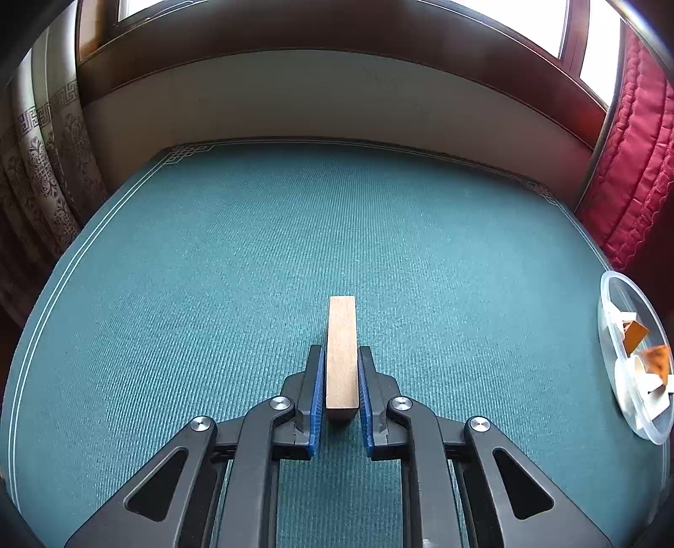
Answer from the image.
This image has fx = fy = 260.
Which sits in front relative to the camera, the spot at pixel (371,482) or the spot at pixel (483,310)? The spot at pixel (371,482)
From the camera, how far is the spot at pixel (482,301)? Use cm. 17.8 cm
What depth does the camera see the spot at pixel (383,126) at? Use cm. 35.9 cm
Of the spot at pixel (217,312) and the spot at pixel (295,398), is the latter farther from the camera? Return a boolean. False
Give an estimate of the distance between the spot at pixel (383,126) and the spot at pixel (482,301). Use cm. 32.6 cm
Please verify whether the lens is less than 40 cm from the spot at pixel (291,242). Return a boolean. True
